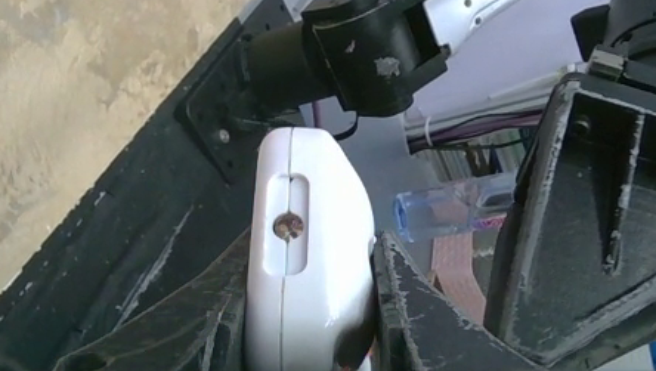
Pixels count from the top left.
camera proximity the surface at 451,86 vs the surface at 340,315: the surface at 340,315
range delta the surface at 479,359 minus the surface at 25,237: -9.1 in
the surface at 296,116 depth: 21.2 in
